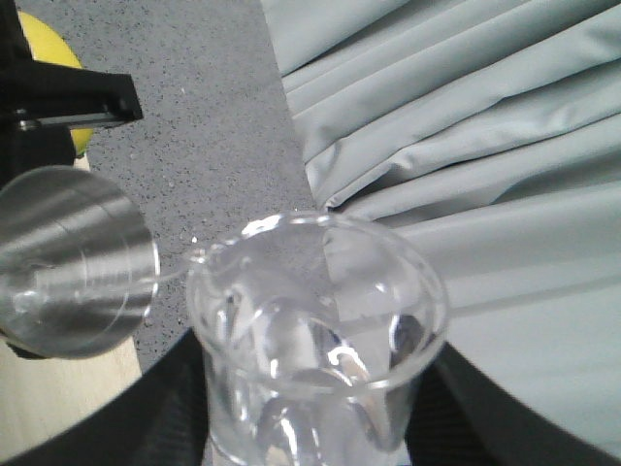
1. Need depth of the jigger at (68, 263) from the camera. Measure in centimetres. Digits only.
12
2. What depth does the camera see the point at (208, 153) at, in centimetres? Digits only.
46
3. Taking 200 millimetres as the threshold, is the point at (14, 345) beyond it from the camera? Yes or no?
No
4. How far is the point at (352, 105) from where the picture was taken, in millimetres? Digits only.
578
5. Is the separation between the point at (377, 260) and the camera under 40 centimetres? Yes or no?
Yes
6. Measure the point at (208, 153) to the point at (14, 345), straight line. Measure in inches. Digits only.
14
